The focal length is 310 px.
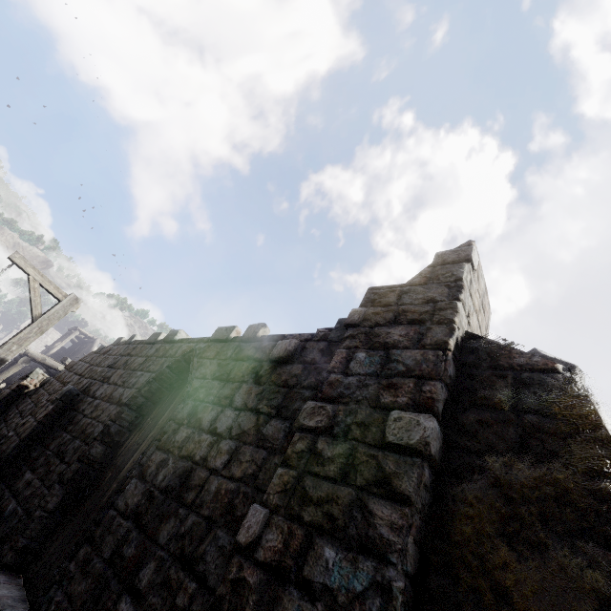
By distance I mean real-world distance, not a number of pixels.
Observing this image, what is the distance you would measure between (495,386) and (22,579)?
7.19m

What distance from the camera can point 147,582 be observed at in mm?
3035

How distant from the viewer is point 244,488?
10.7 feet

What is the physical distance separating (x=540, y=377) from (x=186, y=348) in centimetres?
609

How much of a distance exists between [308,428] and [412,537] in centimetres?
124

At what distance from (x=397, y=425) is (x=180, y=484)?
2.94 m

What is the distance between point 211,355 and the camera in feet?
19.2

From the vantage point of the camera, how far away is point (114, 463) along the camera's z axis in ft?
18.2

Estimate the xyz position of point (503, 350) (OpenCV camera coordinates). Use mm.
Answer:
(1934, 443, 2982)

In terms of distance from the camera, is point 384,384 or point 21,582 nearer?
point 384,384

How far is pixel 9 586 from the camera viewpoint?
14.2 ft

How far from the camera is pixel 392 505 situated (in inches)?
85.4

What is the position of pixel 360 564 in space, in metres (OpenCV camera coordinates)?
(0.36, 1.70, 2.00)

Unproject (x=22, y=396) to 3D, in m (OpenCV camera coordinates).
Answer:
(-9.94, 3.20, 10.73)

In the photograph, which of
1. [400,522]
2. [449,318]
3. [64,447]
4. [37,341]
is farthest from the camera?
[37,341]

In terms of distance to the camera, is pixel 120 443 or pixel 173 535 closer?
pixel 173 535

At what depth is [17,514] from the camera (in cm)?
536

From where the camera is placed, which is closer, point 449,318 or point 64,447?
point 449,318

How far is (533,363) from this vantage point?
108 inches

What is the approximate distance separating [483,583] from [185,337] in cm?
693

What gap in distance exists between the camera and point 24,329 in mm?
6246

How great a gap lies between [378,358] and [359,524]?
154cm

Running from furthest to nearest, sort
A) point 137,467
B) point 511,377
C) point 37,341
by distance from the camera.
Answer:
point 37,341 > point 137,467 > point 511,377
